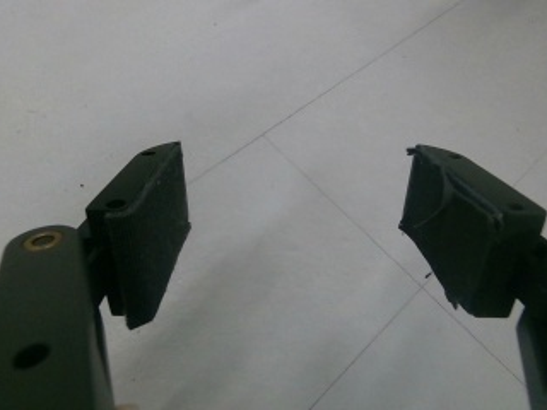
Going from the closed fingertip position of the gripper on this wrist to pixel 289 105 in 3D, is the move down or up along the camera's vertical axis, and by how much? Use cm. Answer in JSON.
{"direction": "up", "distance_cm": 4.3}

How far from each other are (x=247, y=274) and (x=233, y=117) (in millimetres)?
75

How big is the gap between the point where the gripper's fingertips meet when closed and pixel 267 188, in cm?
4.9

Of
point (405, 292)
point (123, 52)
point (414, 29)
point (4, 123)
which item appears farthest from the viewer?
point (414, 29)

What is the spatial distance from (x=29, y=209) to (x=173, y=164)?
82 millimetres

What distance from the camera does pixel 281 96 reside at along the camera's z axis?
0.180m

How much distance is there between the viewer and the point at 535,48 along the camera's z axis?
8.22 inches

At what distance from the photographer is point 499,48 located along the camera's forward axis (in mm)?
207

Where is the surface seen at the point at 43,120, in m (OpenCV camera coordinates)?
(-0.102, -0.038, 0.164)

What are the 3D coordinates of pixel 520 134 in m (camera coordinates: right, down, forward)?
(0.120, -0.035, 0.180)

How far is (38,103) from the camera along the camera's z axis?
0.168 metres

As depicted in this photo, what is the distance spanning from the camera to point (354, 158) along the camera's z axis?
167 millimetres

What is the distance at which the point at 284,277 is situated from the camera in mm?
139

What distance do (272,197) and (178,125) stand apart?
55 millimetres

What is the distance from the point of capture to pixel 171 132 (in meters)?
0.166

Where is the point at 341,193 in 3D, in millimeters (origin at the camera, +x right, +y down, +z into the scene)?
(29, -5, 158)

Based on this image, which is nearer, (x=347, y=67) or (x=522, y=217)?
(x=522, y=217)

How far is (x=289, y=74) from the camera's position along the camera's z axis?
187mm

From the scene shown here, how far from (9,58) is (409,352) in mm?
221

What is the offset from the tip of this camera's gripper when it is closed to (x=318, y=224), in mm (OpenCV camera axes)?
(14, 13, 43)

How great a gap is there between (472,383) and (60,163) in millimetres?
179

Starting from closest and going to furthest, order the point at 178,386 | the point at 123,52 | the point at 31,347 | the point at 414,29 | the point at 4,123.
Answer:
the point at 31,347 < the point at 178,386 < the point at 4,123 < the point at 123,52 < the point at 414,29

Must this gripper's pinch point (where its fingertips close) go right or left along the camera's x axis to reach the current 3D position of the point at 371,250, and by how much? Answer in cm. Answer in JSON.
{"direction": "right", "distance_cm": 3.5}

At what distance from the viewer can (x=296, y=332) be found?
13.1 centimetres

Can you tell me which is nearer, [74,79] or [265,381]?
[265,381]
